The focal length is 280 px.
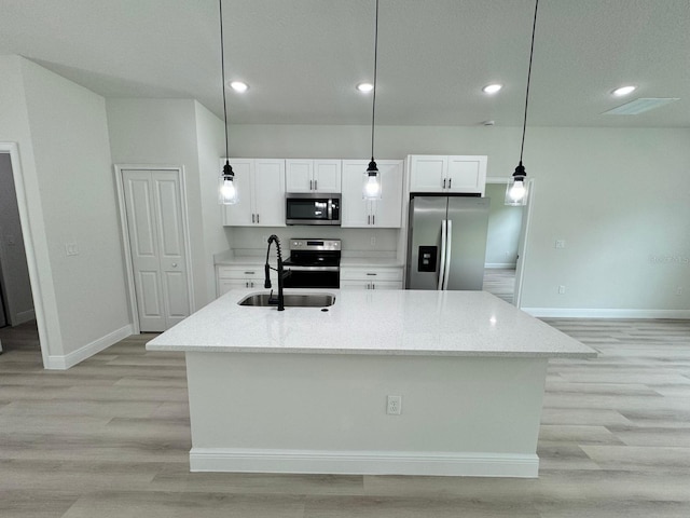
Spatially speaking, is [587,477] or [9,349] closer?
[587,477]

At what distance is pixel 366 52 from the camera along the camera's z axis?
7.07 feet

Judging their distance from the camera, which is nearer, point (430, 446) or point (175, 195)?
point (430, 446)

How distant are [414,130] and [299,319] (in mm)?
3315

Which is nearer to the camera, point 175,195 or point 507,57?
point 507,57

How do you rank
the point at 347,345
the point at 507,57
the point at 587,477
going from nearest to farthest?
the point at 347,345 → the point at 587,477 → the point at 507,57

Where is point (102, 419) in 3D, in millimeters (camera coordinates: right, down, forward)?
(-1782, 1179, 2037)

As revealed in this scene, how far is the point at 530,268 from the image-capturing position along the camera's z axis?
4.12 meters

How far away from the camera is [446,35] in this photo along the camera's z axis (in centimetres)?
193

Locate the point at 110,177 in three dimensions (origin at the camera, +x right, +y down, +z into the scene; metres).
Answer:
(-2.68, -0.93, 3.17)

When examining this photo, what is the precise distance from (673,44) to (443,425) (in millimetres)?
3130

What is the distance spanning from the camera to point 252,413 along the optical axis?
1.62 metres

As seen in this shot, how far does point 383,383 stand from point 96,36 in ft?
10.2

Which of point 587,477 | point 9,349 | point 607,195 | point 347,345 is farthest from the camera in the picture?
point 607,195

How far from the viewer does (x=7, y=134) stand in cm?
238

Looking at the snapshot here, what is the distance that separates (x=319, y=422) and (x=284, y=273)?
3.07 feet

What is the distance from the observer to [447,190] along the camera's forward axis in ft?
11.6

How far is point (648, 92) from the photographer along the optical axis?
2.75 metres

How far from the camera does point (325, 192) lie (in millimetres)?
3701

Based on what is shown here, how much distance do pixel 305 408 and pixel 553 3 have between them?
9.22 ft

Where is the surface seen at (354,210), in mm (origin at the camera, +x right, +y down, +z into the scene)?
(125, -652, 3762)

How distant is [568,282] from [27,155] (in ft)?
21.3

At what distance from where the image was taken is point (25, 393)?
2312 millimetres
